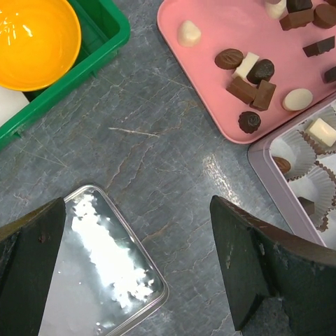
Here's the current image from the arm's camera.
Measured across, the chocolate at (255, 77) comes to 0.03 meters.
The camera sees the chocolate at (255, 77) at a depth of 0.36 meters.
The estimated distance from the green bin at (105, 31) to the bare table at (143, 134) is 0.14 meters.
